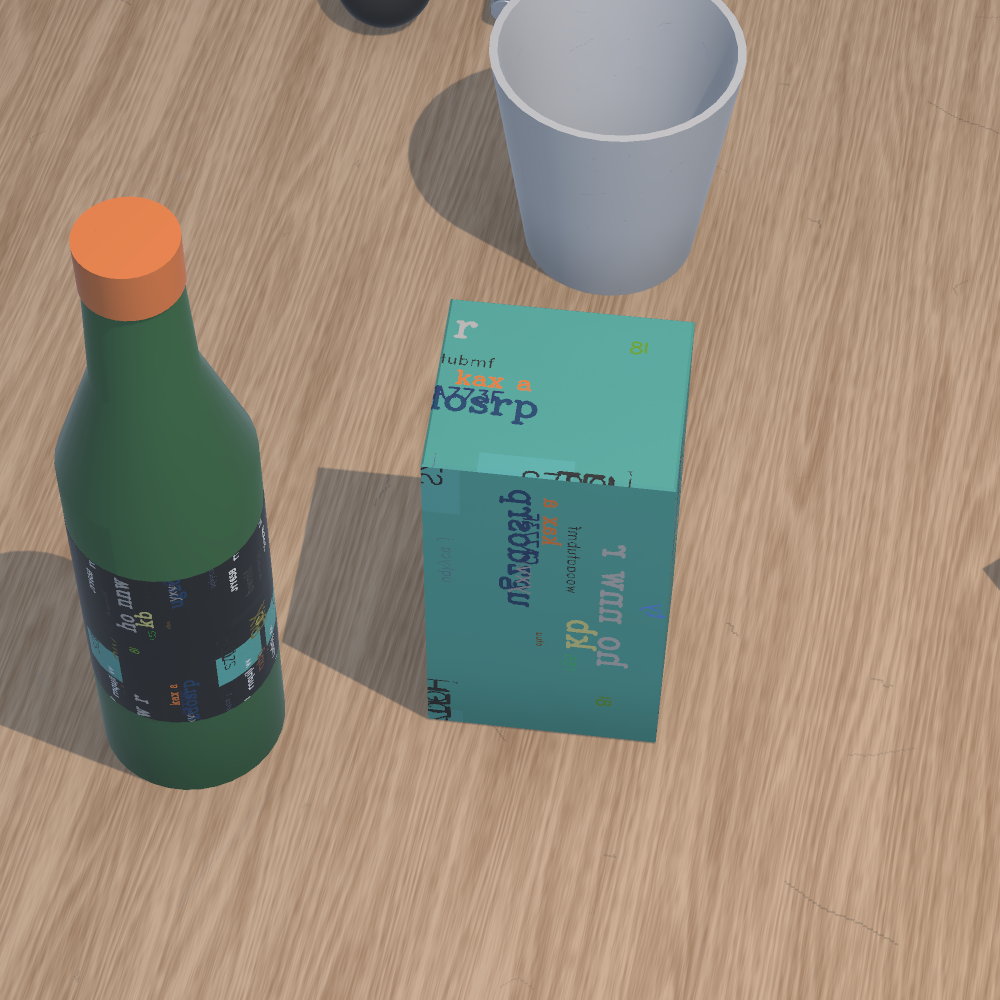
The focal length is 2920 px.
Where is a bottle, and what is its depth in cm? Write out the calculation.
Pixel: (165, 517)
Opposite edges: (63, 511), (261, 474)
Size in pixels = sqrt((261 - 63)^2 + (511 - 474)^2) = 201 px
Real size: about 5.8 cm
Depth = focal length * real size / size in pixels = 2920 * 5.8 / 201 = 84.3 cm
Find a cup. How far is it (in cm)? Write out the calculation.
Pixel: (622, 86)
Opposite edges: (508, 148), (720, 148)
Size in pixels = 720 - 508 = 212 px
Real size: about 7.5 cm
Depth = focal length * real size / size in pixels = 2920 * 7.5 / 212 = 103.3 cm
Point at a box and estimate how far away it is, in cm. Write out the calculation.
Pixel: (553, 517)
Opposite edges: (422, 508), (676, 532)
Size in pixels = sqrt((676 - 422)^2 + (532 - 508)^2) = 255 px
Real size: about 7.6 cm
Depth = focal length * real size / size in pixels = 2920 * 7.6 / 255 = 87.0 cm
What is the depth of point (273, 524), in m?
1.015
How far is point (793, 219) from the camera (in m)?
1.103
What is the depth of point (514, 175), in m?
1.058
